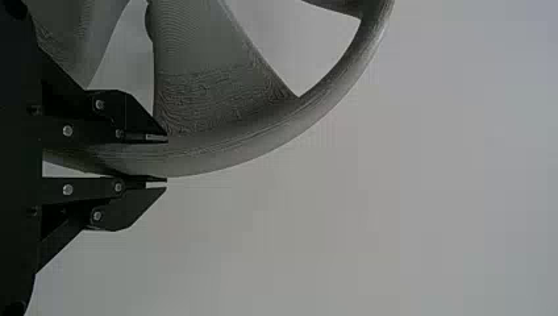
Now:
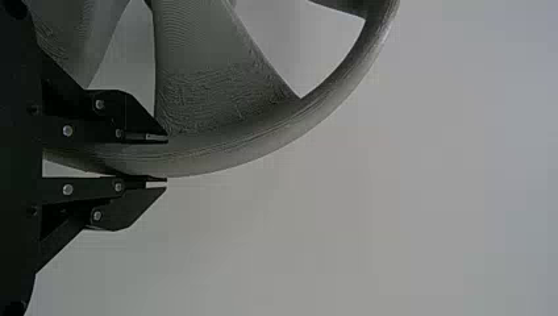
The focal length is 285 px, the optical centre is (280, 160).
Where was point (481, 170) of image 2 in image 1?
[450, 176]
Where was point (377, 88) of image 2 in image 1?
[354, 105]
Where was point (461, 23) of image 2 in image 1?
[429, 44]
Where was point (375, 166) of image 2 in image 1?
[354, 175]
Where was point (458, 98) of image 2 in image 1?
[428, 111]
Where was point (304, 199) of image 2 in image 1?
[291, 206]
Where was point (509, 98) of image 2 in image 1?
[475, 110]
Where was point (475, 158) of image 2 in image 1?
[445, 165]
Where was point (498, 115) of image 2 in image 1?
[464, 126]
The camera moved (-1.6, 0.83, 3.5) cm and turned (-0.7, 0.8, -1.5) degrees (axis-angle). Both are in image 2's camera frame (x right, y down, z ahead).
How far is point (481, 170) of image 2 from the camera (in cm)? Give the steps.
In image 1: (450, 176)
Lens distortion: small
With the camera's turn undone = (450, 176) rotated by (0.7, -0.8, 1.5) degrees = (444, 177)
Disparity in x = 444 - 481 = -37 px
Pixels from centre = 444 - 280 = 164 px
Depth = (focal length · move right - pixels from centre · move ahead) / disparity = (285 · (-1.6) - 164 · 3.5) / (-37) = (-456 - 574) / (-37) = -1030 / (-37) = 27.8 cm
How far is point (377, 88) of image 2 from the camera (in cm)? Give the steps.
In image 1: (354, 105)
Lens distortion: small
With the camera's turn undone = (354, 105) rotated by (0.7, -0.8, 1.5) degrees = (351, 103)
Disparity in x = 351 - 377 = -26 px
Pixels from centre = 351 - 280 = 71 px
Depth = (focal length · move right - pixels from centre · move ahead) / disparity = (285 · (-1.6) - 71 · 3.5) / (-26) = (-456 - 248.5) / (-26) = -704.5 / (-26) = 27.1 cm
